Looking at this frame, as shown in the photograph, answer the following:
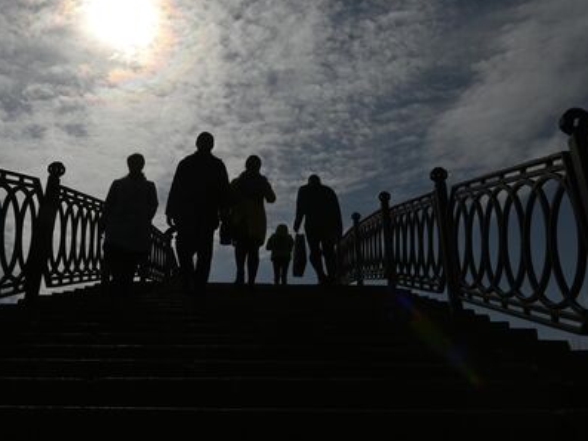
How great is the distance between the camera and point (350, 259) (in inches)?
506

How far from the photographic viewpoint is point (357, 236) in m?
11.6

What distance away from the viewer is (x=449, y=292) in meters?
5.54

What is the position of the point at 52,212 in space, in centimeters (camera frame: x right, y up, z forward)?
(-285, 10, 614)

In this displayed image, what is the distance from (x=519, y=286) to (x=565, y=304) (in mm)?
560

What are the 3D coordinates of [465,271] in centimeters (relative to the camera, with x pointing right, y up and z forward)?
(164, -49, 526)

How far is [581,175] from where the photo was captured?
355cm

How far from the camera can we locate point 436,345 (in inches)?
164

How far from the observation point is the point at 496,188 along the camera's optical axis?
467 centimetres

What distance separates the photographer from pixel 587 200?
347 centimetres

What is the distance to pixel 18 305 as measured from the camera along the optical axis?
549cm

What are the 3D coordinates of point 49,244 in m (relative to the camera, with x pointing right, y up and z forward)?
(-2.84, -0.28, 6.06)

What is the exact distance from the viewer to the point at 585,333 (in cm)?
347
